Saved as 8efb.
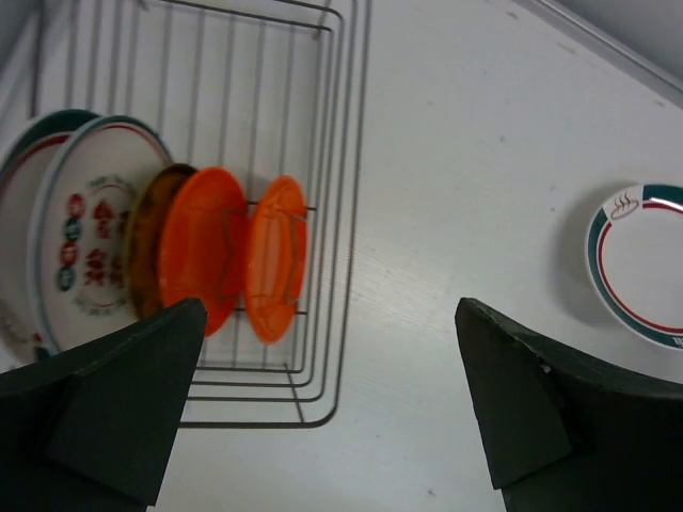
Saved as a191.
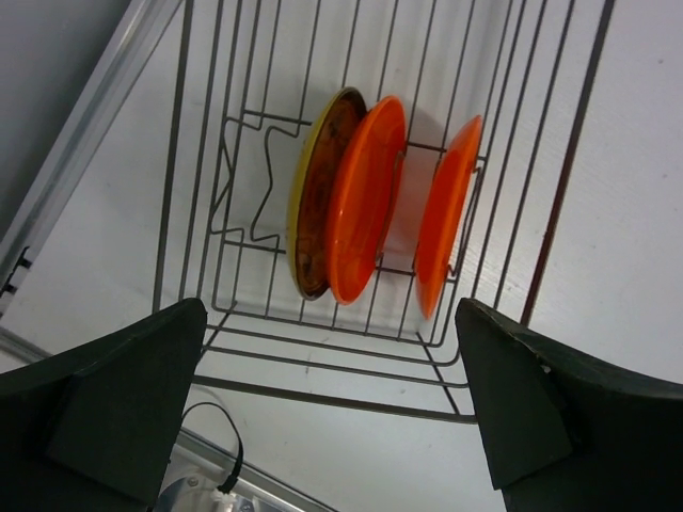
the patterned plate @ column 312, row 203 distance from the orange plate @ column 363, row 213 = 3.9 centimetres
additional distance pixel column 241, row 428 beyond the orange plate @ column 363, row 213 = 13.9 centimetres
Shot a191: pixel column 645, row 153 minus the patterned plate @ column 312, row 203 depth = 13.4 centimetres
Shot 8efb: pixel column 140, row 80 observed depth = 41.6 centimetres
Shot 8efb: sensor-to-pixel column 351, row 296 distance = 46.3 centimetres
